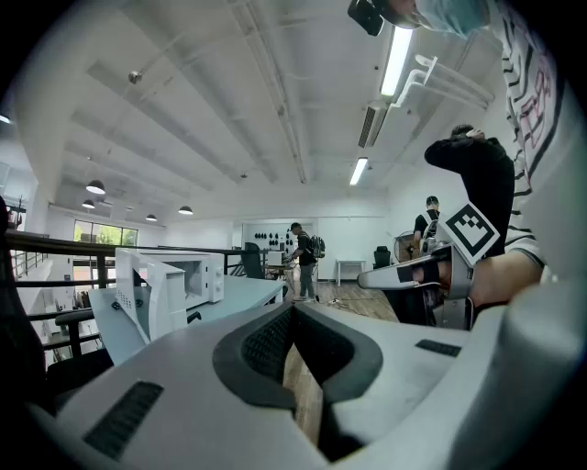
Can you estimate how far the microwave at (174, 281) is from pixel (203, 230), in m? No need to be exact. 5.9
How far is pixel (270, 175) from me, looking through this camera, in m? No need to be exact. 4.5
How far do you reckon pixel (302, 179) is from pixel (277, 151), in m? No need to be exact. 1.4
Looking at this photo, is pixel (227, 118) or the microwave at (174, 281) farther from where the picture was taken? pixel (227, 118)
